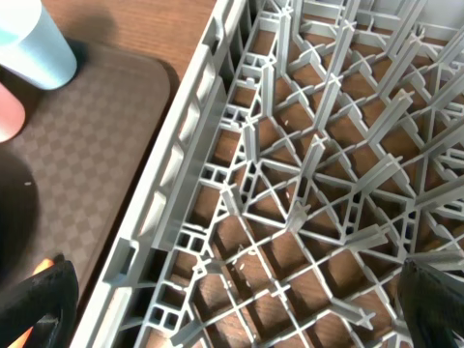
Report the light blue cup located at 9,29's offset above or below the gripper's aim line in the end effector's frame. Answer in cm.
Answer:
The gripper's vertical error to the light blue cup located at 9,29, expressed in its own frame, is 7.2 centimetres up.
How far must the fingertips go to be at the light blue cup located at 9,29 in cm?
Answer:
The distance from the fingertips to the light blue cup located at 9,29 is 37.8 centimetres.
